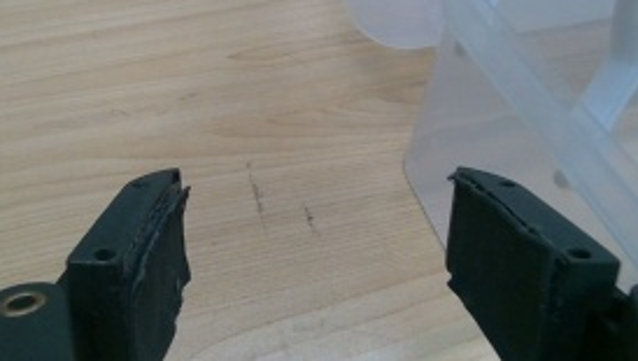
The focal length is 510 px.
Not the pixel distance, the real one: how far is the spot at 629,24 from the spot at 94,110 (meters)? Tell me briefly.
Roughly 0.237 m.

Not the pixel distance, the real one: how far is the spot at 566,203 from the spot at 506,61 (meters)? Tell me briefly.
Roughly 0.046 m.

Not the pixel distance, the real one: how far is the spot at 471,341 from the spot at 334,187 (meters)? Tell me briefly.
Roughly 0.089 m.

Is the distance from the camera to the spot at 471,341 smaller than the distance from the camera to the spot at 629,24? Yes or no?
no

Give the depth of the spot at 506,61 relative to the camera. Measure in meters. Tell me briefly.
Somewhere near 0.158 m.

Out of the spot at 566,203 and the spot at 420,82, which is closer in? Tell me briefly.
The spot at 566,203, it seems.

